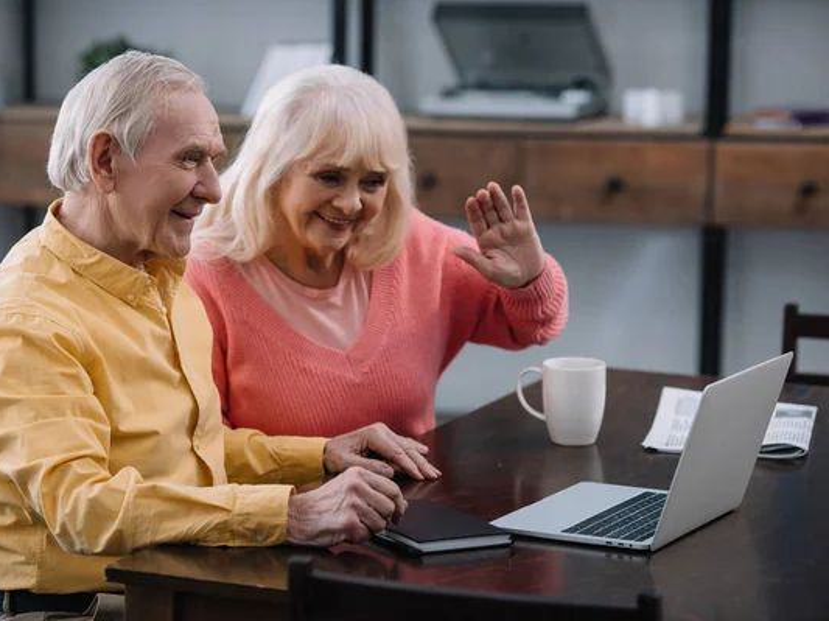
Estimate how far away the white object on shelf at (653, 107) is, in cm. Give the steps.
Endpoints: (622, 107), (684, 107)
Real span ≈ 17.2 cm
Span in pixels = 684 - 622 = 62 px
Focal length ≈ 1440 px
Distance from the camera = focal length × real span / span in pixels = 1440 × 17.2 / 62 = 399.5 cm
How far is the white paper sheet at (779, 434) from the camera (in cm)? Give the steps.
Endpoints: (653, 418), (811, 438)
Real span ≈ 23.6 cm
Span in pixels = √((811 - 653)² + (438 - 418)²) = 159 px
Distance from the camera = focal length × real span / span in pixels = 1440 × 23.6 / 159 = 213.7 cm
